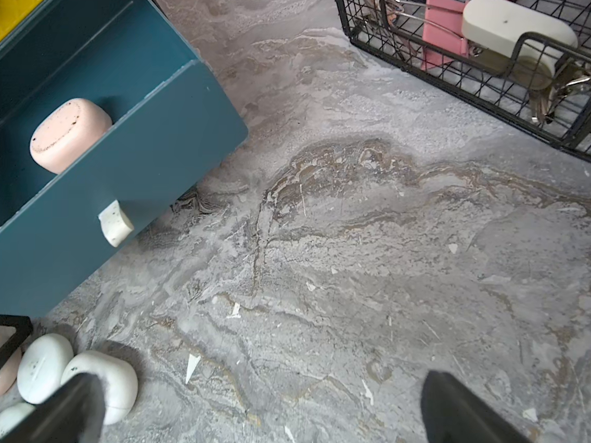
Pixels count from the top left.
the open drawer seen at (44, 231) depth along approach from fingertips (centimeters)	9.5
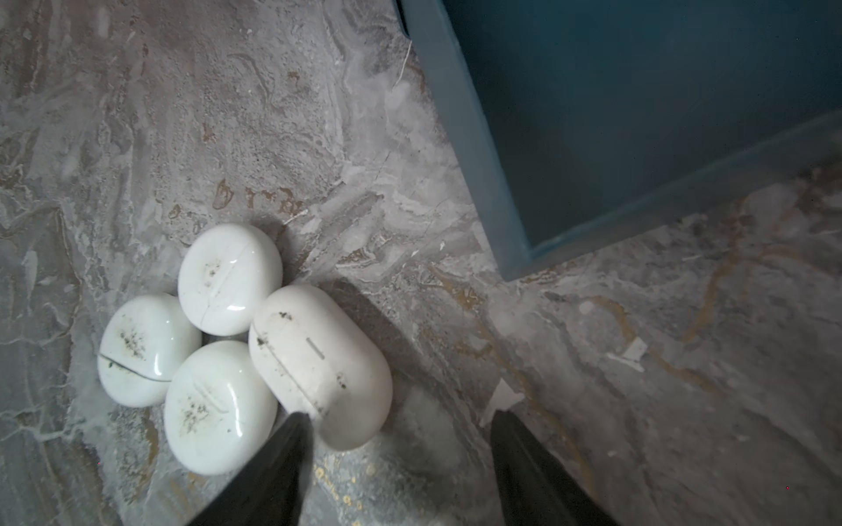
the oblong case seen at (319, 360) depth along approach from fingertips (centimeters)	1.7
